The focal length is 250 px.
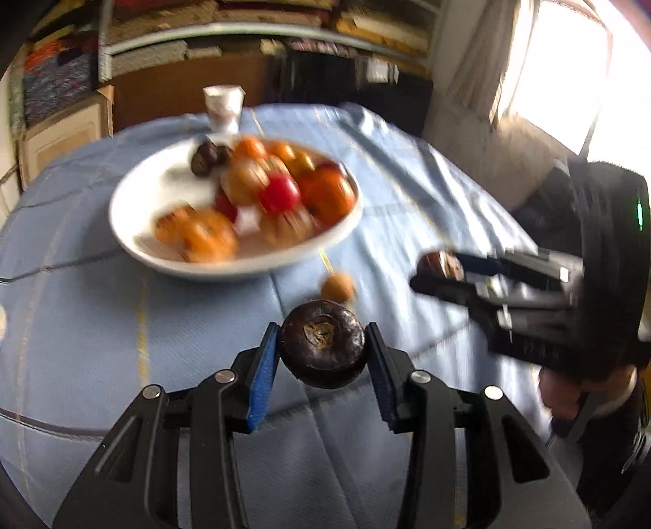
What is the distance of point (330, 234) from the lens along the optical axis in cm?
19.3

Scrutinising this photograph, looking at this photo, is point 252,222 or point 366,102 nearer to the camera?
point 252,222

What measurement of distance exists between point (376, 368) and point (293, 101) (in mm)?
1295

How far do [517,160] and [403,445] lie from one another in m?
1.52

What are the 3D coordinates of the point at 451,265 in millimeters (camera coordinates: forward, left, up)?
(157, -89, 2)

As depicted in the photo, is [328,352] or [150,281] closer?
[328,352]

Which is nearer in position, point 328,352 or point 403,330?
point 328,352

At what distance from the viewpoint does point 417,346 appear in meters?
0.18

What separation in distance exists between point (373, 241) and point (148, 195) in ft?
0.82

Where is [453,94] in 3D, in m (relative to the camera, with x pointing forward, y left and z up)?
(1.115, -0.818, 1.084)

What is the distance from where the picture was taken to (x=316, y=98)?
106.3cm

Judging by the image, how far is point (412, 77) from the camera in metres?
1.11

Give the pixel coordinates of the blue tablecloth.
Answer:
(102, 346)

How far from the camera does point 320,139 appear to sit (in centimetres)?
42.8

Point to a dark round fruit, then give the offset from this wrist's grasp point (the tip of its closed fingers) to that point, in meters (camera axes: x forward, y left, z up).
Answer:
[324,344], offset (-0.023, -0.001, 0.001)

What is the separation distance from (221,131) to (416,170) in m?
0.37

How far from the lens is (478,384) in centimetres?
15.7

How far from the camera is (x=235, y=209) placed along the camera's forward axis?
0.19 metres

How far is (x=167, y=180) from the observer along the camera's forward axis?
246mm
